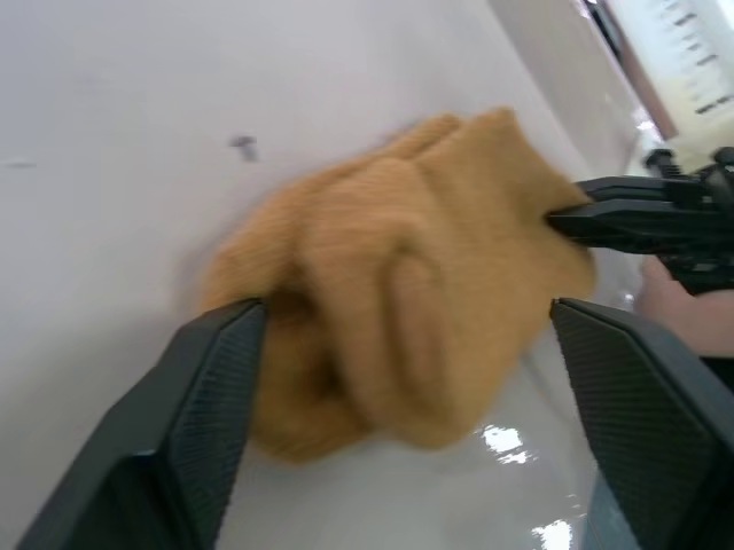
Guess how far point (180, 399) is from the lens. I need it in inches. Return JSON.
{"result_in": 2.4}
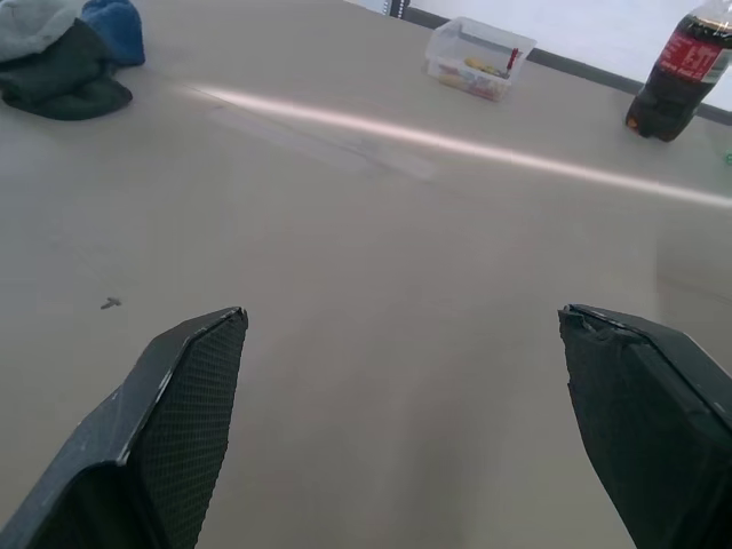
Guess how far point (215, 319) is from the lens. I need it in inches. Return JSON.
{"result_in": 3.4}
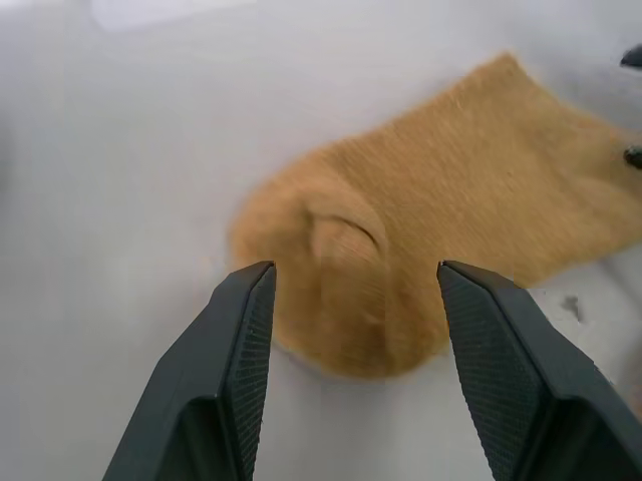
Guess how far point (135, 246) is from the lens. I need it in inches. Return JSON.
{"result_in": 4.5}
